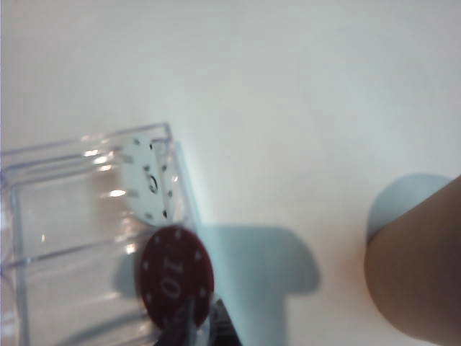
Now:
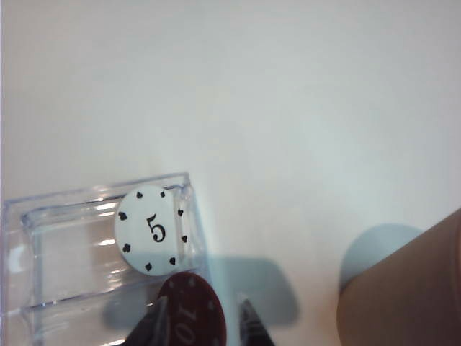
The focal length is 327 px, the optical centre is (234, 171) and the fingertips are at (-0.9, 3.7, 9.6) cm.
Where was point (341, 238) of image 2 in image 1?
[365, 192]
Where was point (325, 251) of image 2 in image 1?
[347, 206]
